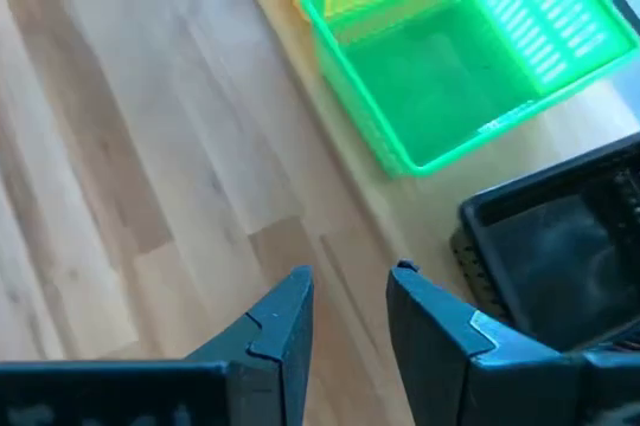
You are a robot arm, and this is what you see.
1. lateral offset of the black basket at pixel (571, 238) from the gripper fingers? Report lengths in centimetres.
Roughly 15.3 cm right for the black basket at pixel (571, 238).
2. Where's the green basket at pixel (445, 69) relative to the claw, left or right?
Right, as far as I can tell.
3. Give the along-axis distance from the fingertip plane to the green basket at pixel (445, 69). Report lengths in centimetres.
About 18.0 cm along the axis.
4. Please estimate how far the black basket at pixel (571, 238) lies ahead of the gripper tips along its pointing axis. Report lengths in centimetres.
About 13.0 cm.
